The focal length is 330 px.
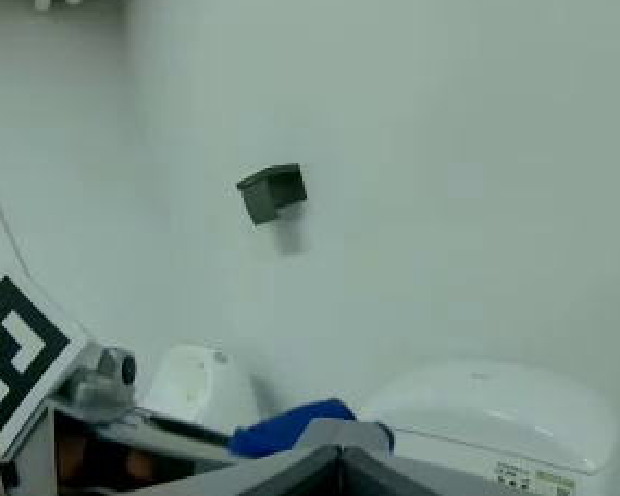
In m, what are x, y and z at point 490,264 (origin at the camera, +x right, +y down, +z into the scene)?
(0.329, 0.023, 0.549)

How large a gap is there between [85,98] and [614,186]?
6.684 feet

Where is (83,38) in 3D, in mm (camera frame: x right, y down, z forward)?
(-1202, -1139, 1480)

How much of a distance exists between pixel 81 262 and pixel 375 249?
4.589ft

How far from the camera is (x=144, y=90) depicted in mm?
1478

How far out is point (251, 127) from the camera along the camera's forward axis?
0.957 m

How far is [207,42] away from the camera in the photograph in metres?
1.029

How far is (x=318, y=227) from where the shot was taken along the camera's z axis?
85.1 cm

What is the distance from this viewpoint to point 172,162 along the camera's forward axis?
1.389m

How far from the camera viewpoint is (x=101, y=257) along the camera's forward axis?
1.472 meters

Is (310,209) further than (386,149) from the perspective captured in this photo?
Yes

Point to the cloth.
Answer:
[294, 431]

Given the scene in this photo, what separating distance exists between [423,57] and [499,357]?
59.6 centimetres

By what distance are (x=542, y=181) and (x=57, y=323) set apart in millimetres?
602

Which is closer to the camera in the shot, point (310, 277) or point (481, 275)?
point (481, 275)

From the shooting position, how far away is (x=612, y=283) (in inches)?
15.53

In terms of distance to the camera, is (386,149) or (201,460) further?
(386,149)

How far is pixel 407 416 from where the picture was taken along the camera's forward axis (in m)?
0.415
